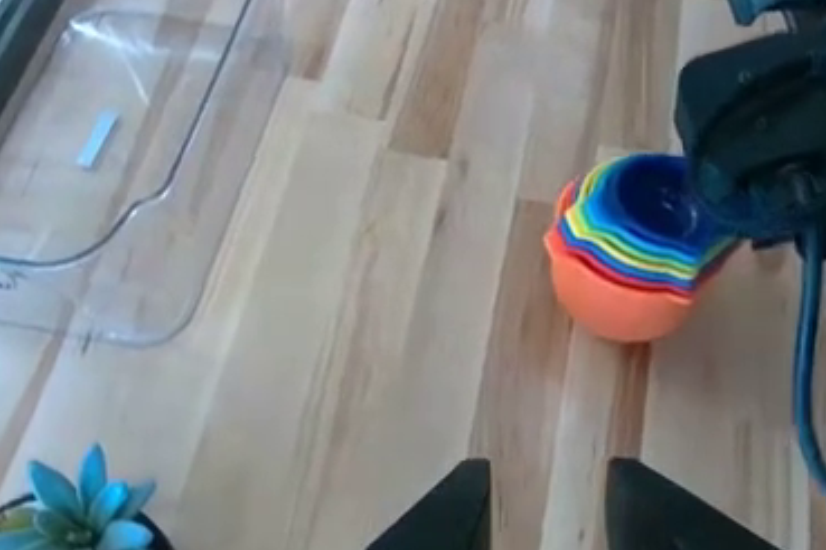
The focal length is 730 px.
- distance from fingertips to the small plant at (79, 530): 223 mm
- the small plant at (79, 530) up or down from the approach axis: down
